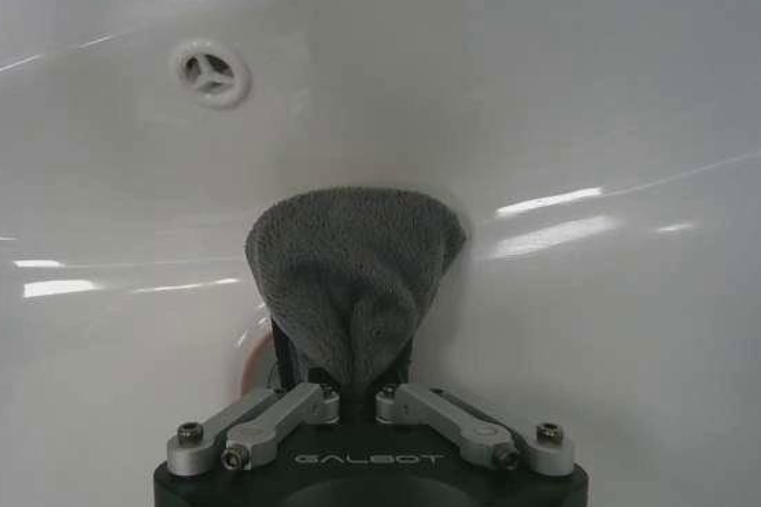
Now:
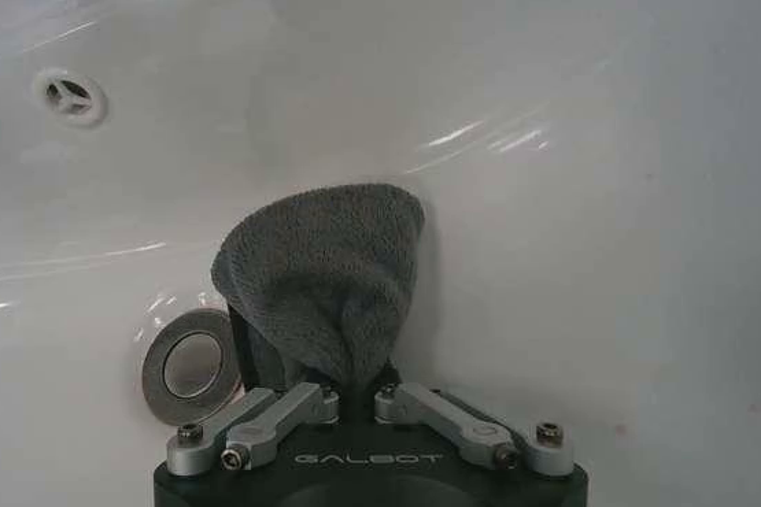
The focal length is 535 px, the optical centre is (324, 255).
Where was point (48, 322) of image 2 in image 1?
[155, 317]
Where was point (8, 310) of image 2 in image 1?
[113, 301]
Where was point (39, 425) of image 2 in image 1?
[139, 428]
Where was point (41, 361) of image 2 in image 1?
[145, 358]
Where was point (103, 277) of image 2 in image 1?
[222, 274]
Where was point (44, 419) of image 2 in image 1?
[145, 423]
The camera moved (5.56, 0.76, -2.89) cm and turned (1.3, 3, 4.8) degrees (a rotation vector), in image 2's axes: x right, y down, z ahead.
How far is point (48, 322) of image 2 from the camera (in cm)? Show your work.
Same point in image 1: (155, 317)
Lens distortion: small
Without the rotation = (155, 317) rotated by (-1.3, -3, -4.8) degrees = (130, 346)
Disparity in x = 130 - 48 = 82 px
Pixels from centre = 130 - 324 = -194 px
Depth = (focal length · move right - pixels from centre · move ahead) / disparity = (535 · 5.56 - (-194) · (-2.89)) / 82 = (2974.6 - 560.66) / 82 = 2413.94 / 82 = 29.4 cm
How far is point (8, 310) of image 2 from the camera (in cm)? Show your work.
Same point in image 1: (113, 301)
Lens distortion: small
Without the rotation = (113, 301) rotated by (-1.3, -3, -4.8) degrees = (85, 334)
Disparity in x = 85 - 8 = 77 px
Pixels from centre = 85 - 324 = -239 px
Depth = (focal length · move right - pixels from centre · move ahead) / disparity = (535 · 5.56 - (-239) · (-2.89)) / 77 = (2974.6 - 690.71) / 77 = 2283.89 / 77 = 29.7 cm
